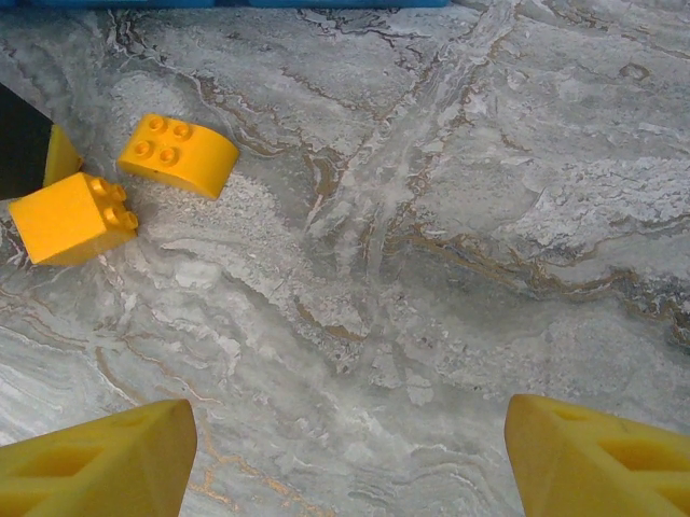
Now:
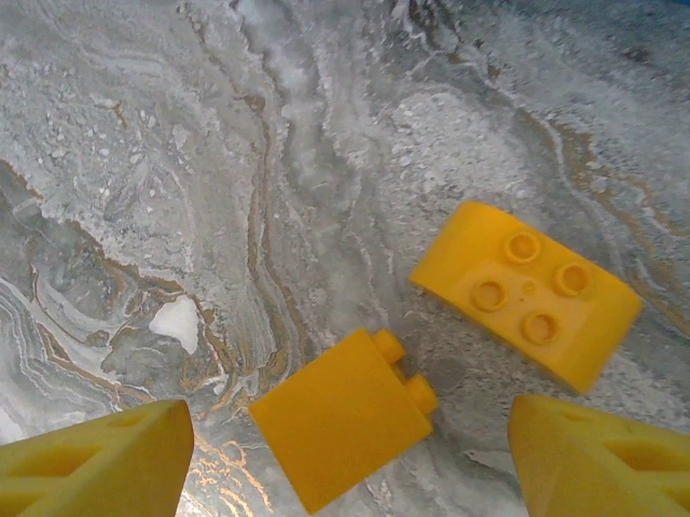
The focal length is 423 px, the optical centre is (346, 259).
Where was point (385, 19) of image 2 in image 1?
[103, 45]
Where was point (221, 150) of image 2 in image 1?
hidden
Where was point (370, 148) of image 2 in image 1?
[99, 111]
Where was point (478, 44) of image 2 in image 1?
[154, 47]
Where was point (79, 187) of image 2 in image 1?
out of view
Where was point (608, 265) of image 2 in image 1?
[226, 134]
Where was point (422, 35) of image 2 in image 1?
[124, 48]
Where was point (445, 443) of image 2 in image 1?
[150, 245]
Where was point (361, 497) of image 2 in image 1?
[106, 288]
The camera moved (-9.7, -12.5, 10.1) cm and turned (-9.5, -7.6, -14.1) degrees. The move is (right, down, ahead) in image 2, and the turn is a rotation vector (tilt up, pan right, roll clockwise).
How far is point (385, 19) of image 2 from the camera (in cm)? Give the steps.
In image 1: (103, 45)
Lens distortion: small
Corrected for the turn = (103, 45) rotated by (9.5, 7.6, 14.1) degrees = (219, -86)
Shift in x = 219 - 385 = -166 px
Pixels from centre = 219 - 346 = -127 px
Depth = (focal length * move right - pixels from centre * move ahead) / shift = (423 * (-9.7) - (-127) * 10.1) / (-166) = (-4103.1 - (-1282.7)) / (-166) = -2820.4 / (-166) = 17.0 cm
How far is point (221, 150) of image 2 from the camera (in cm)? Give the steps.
In image 1: hidden, so can't triangulate
Depth ≈ 16.7 cm
